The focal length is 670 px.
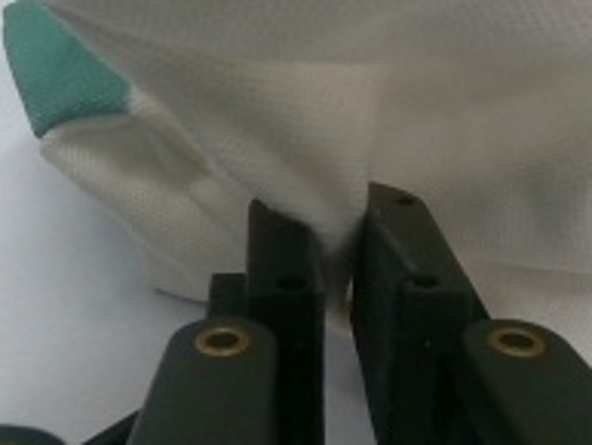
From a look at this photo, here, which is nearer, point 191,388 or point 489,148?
point 191,388

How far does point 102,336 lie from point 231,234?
42 millimetres

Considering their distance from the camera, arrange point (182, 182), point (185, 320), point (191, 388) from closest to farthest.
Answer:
1. point (191, 388)
2. point (182, 182)
3. point (185, 320)

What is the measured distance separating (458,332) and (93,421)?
79mm

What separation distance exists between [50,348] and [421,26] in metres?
0.096

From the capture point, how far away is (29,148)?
165 millimetres

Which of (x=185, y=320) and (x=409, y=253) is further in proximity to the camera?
(x=185, y=320)

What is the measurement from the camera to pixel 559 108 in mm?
115

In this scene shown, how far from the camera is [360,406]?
4.94 inches

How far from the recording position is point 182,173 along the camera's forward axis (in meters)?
0.111

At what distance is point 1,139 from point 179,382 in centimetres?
12.1

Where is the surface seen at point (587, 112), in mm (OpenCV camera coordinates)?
(49, -19, 114)

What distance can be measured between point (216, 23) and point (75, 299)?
0.278 feet

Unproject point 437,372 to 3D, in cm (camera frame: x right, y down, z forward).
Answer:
(1.8, 1.9, 8.3)

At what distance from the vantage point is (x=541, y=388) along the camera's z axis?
0.224 feet

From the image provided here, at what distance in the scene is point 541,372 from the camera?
7.1cm

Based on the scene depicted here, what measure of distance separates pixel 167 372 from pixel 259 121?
36mm

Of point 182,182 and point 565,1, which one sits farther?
point 182,182

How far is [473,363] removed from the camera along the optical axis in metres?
0.073

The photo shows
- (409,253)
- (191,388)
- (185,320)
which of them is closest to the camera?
(191,388)

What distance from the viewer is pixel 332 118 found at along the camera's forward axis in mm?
92

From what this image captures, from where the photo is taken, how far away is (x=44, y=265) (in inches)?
5.77

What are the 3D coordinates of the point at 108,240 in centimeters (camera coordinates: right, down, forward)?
(-4.2, 0.4, 15.0)
